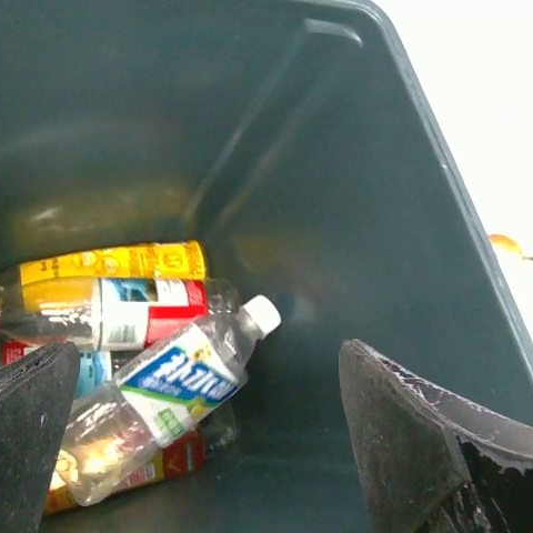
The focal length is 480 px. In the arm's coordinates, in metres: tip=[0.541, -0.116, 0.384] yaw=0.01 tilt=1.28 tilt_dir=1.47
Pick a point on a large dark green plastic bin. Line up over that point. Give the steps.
Large dark green plastic bin: at (374, 168)
Where the gripper would land: (105, 430)
Gap right in the picture ≈ 0.116 m
Gap up in the picture ≈ 0.132 m
Picture right, in the arm's axes = (cos(yaw), sin(yaw)) = (cos(0.01), sin(0.01)) = (1.000, 0.010)
Picture up, in the arm's axes = (-sin(yaw), cos(yaw)) = (-0.010, 1.000)
Move = gap right × picture right + gap up × picture up = 0.116 × (1.000, 0.010) + 0.132 × (-0.010, 1.000) = (0.115, 0.133) m
New position = tip + move = (0.541, -0.116) + (0.115, 0.133) = (0.656, 0.017) m
Distance to move = √(0.115² + 0.133²) = 0.176 m
Lined up already (within 0.02 m)? 0.176 ≥ 0.02, so no
